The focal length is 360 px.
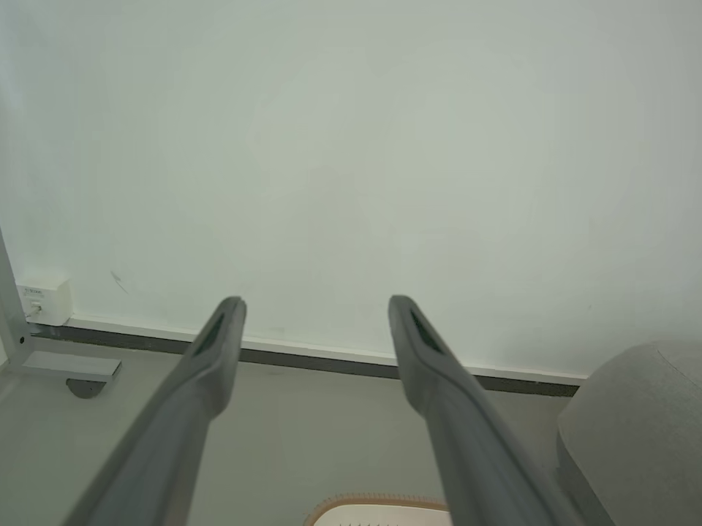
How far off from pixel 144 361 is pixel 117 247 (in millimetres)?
258

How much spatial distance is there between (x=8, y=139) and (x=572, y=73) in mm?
933

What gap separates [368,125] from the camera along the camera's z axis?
595 millimetres

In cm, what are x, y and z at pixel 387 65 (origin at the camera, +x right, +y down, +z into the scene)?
(5.5, -30.1, 56.0)

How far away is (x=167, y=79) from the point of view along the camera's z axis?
20.91 inches

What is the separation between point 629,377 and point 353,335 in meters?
0.47

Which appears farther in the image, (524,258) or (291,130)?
(524,258)

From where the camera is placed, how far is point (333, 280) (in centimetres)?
71.6

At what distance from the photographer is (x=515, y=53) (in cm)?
57.3

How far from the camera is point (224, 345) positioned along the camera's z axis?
8.5 cm

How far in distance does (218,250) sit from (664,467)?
29.40 inches

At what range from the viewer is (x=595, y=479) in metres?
0.56

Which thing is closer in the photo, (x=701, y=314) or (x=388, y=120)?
(x=388, y=120)

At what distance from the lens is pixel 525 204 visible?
683mm

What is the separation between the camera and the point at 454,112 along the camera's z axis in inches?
23.67

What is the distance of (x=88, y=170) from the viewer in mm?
572

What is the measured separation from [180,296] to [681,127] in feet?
3.14

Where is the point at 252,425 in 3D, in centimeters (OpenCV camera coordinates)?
(-18.6, 31.1, 64.5)

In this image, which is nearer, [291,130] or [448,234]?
[291,130]

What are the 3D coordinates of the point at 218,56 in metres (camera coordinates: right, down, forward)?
(-0.200, -0.315, 0.528)

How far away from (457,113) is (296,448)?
2.096 feet
